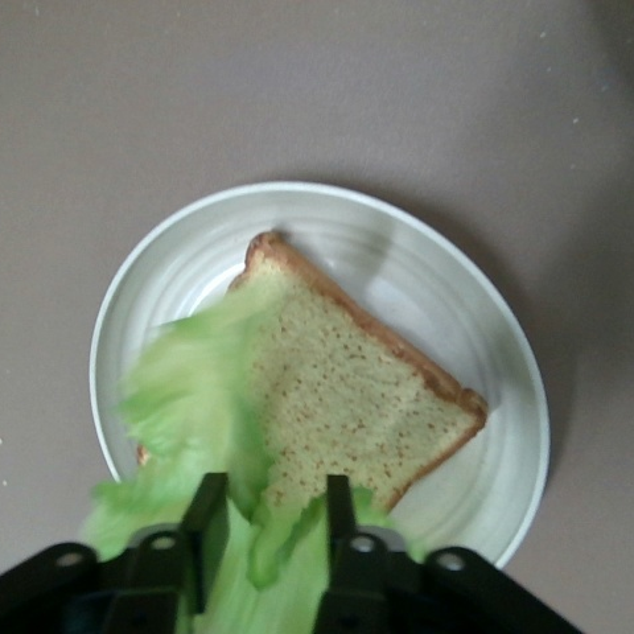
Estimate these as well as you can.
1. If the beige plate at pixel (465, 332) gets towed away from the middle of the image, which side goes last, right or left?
Left.
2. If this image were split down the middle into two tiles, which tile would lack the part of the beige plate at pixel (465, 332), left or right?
Left.
